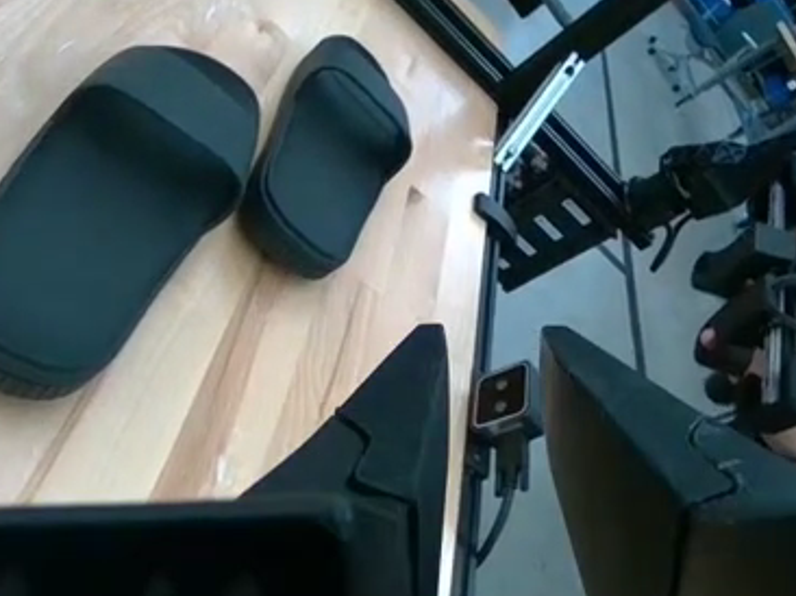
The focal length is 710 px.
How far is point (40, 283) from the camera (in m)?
0.285
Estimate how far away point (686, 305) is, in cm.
346.0
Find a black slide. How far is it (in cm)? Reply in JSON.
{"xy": [122, 185], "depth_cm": 33.3}
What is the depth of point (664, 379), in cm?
284.2
